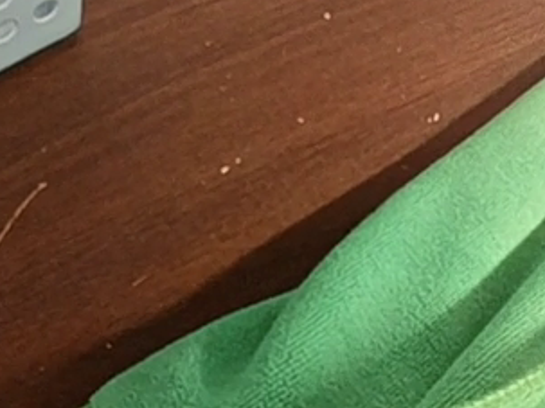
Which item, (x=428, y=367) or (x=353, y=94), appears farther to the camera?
(x=353, y=94)

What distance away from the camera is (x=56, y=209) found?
6.95 inches

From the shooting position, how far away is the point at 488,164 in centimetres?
21.5

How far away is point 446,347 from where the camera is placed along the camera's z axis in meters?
0.184

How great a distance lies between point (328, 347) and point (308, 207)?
0.049 metres

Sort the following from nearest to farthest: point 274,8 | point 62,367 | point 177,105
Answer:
point 62,367, point 177,105, point 274,8

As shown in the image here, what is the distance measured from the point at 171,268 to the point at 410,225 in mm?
78

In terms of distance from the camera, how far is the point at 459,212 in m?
0.203

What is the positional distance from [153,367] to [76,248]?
4.3 cm

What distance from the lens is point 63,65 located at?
0.197 meters

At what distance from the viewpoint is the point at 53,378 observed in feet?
0.513

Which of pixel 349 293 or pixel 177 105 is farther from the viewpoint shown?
pixel 177 105

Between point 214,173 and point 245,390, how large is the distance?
0.234 ft

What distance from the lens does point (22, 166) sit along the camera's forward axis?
0.179m

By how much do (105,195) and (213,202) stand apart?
0.034m

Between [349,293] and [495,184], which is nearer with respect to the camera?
[349,293]

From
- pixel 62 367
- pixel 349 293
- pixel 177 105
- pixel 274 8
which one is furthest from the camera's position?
pixel 274 8

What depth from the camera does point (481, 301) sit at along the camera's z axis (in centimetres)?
19.5

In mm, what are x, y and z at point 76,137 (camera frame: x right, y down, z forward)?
(-63, -22, 187)

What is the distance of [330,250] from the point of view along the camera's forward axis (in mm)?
192

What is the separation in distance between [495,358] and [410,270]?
4.1cm

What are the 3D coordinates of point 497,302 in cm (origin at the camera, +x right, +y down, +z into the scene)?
(7.8, 3.3, 19.7)

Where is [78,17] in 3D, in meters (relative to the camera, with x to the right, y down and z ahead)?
(-0.066, -0.065, 0.194)
